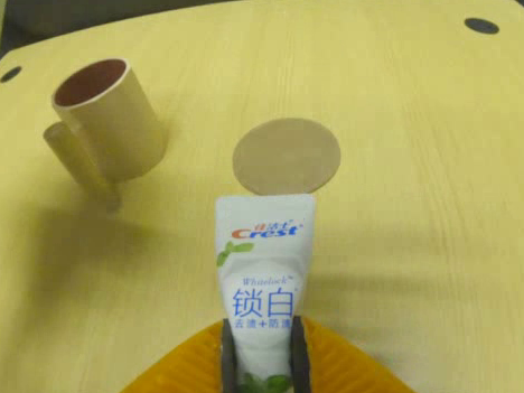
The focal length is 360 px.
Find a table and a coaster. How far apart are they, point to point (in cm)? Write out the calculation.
Table: at (502, 203), depth ≈ 25.1 cm
Coaster: at (287, 155), depth ≈ 32.1 cm
Difference in the image plane ≈ 18.1 cm
Depth difference = 32.1 − 25.1 = 7.0 cm
Distance = √(difference in the image plane² + depth difference²) = √(18.1² + 7.0²) = 19.4 cm
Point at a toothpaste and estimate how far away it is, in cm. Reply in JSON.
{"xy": [264, 259], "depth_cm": 15.1}
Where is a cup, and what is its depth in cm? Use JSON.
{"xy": [108, 119], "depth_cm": 27.9}
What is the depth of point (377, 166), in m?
0.296
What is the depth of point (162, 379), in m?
0.092
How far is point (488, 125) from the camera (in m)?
0.307
